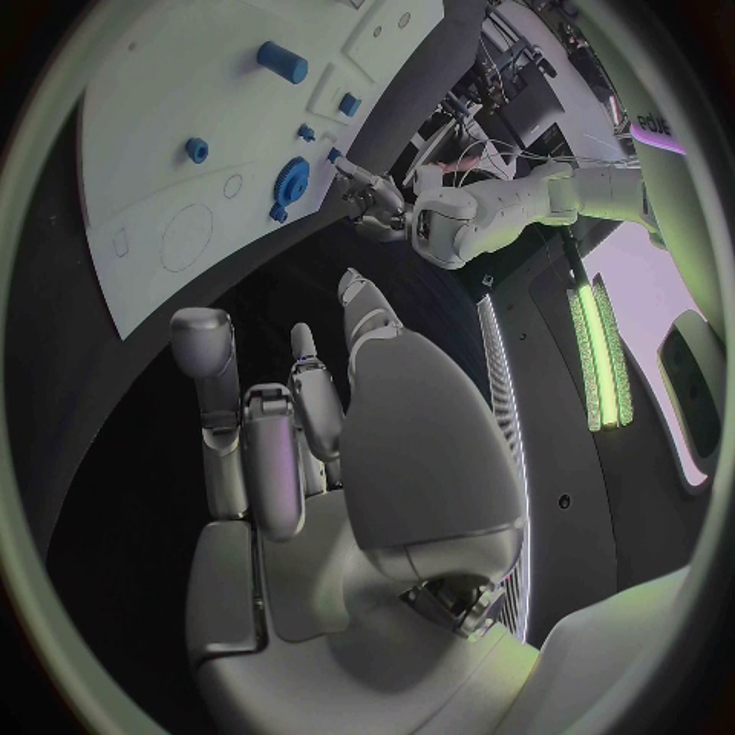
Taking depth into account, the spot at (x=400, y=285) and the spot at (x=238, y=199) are 1.3 m apart.
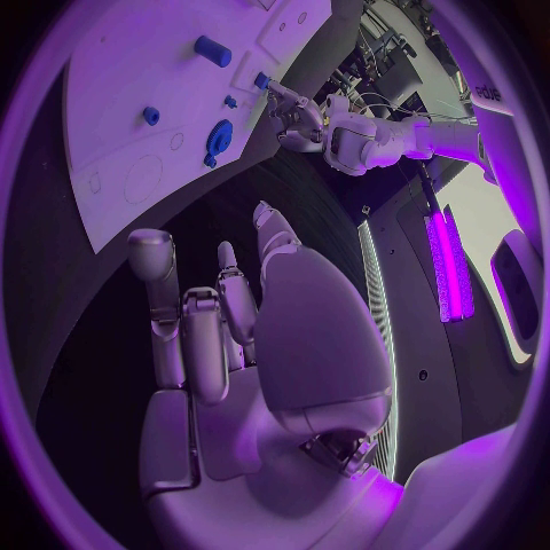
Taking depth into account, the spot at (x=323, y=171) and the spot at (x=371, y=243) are 1.1 m apart.
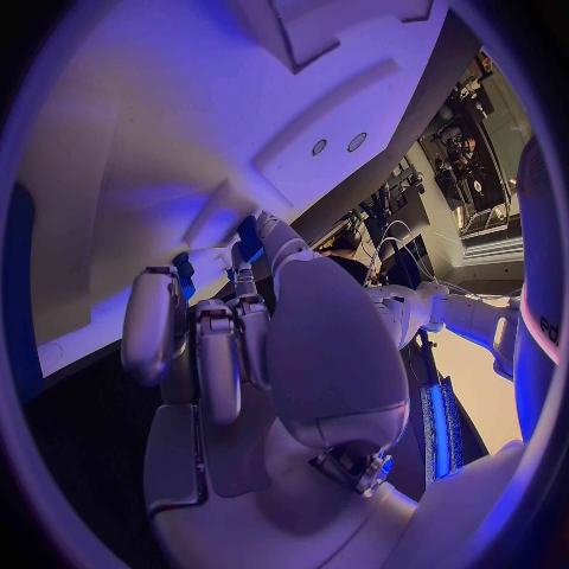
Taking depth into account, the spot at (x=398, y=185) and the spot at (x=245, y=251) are 1.5 m apart.
